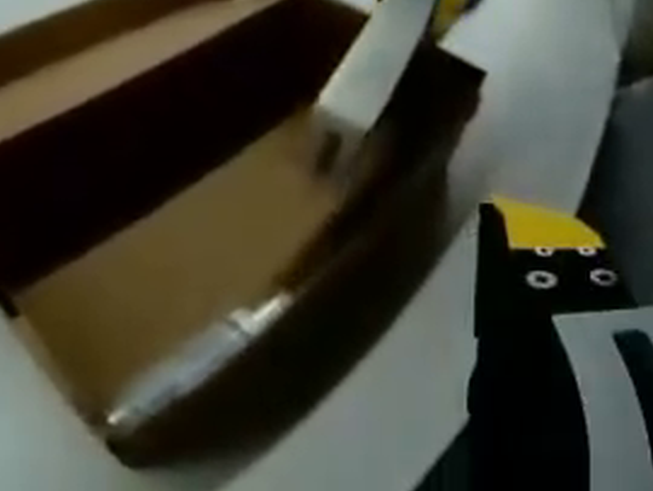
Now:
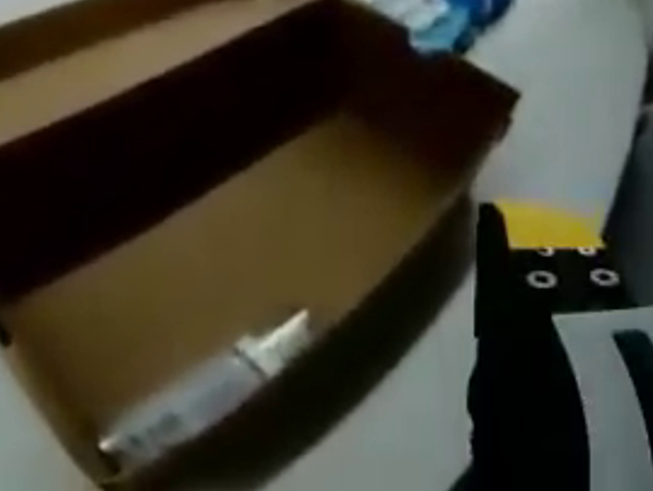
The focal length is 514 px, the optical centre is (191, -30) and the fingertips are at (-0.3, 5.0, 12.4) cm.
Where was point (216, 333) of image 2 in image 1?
[211, 306]
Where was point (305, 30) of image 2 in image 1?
[279, 25]
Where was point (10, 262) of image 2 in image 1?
[16, 248]
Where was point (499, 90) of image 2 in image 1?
[470, 72]
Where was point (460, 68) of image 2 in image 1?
[433, 55]
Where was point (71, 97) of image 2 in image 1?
[64, 95]
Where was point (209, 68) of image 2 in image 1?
[190, 63]
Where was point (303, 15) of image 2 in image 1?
[277, 12]
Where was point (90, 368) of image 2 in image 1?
[96, 342]
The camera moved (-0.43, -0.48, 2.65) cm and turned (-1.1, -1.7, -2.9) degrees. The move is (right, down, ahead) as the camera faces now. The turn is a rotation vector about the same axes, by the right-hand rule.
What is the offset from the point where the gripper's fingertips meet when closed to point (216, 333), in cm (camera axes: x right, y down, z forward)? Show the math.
In image 1: (211, 306)
Lens distortion: too large to triangulate
Estimated depth ≈ 21.7 cm
Right of the camera ≈ 1.3 cm
Down from the camera ≈ 18.7 cm
Offset = (right, down, depth) − fingertips = (1.3, 18.7, 21.7) − (-0.3, 5.0, 12.4) = (1.6, 13.7, 9.3) cm
Between the fingers? no
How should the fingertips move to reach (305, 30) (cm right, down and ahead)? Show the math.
In image 1: (279, 25)
Lens distortion: too large to triangulate
Estimated depth ≈ 34.6 cm
Right of the camera ≈ 7.9 cm
Down from the camera ≈ 4.1 cm
Offset = (right, down, depth) − fingertips = (7.9, 4.1, 34.6) − (-0.3, 5.0, 12.4) = (8.2, -0.9, 22.2) cm
Between the fingers? no
